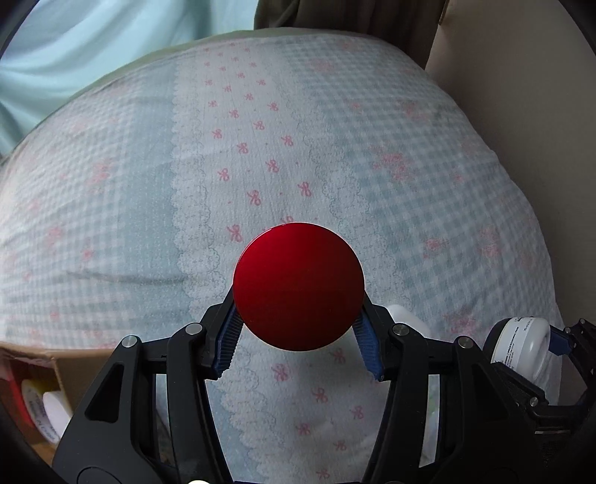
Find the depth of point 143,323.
I'd estimate 15.3 centimetres.
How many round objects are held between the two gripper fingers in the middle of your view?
Just one.
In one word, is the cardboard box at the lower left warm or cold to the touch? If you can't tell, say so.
Unknown
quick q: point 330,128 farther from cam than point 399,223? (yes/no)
Yes
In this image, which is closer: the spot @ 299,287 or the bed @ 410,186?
The spot @ 299,287 is closer to the camera.
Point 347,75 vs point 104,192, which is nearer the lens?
Point 104,192 is in front.
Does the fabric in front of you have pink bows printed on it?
Yes, it does.
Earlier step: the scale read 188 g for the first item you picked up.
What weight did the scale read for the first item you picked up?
The scale read 188 g for the first item.
